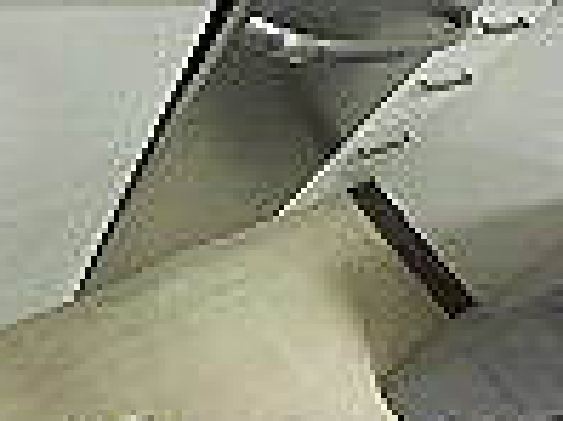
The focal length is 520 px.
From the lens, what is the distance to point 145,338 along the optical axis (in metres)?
1.151

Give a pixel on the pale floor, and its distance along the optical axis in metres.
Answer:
[213,327], 1.264 metres

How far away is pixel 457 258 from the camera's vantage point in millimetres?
1704

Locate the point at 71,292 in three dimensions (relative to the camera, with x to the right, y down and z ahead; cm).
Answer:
(-41.9, 16.5, 98.6)

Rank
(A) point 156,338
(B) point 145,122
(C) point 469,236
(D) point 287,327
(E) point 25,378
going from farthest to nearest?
(C) point 469,236
(D) point 287,327
(A) point 156,338
(E) point 25,378
(B) point 145,122

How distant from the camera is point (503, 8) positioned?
1127 mm

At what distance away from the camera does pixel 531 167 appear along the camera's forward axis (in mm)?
1479

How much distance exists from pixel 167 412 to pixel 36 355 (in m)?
0.300

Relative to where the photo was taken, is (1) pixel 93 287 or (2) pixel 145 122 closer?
(2) pixel 145 122

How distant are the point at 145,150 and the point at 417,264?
1.267 metres

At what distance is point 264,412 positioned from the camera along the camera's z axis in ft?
3.948

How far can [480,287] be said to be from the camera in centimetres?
168.2

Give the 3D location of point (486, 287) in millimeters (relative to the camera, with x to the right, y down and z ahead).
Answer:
(623, 238, 1671)

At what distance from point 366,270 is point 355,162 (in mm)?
397

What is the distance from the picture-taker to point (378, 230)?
1852mm

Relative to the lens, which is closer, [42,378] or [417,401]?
[42,378]

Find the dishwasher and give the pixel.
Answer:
(315,82)

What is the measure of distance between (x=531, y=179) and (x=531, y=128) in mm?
140

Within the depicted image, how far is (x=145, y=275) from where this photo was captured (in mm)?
1245
